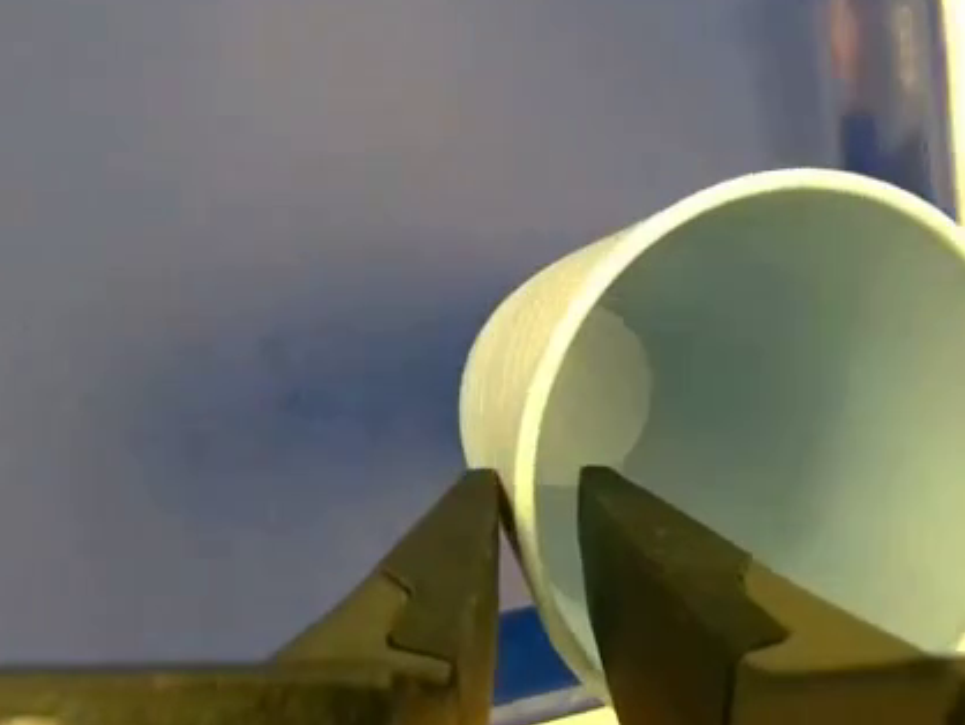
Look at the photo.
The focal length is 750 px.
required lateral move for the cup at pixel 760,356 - right
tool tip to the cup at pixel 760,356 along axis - 0.04 meters
